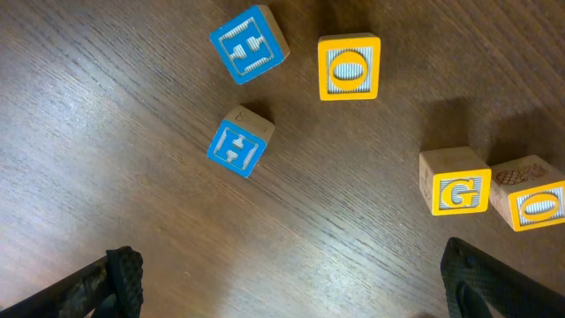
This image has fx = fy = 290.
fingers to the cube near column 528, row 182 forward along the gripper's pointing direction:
0.071 m
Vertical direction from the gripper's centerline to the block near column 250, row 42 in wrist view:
up
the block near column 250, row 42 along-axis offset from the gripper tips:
0.085 m
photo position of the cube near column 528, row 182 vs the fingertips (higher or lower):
higher
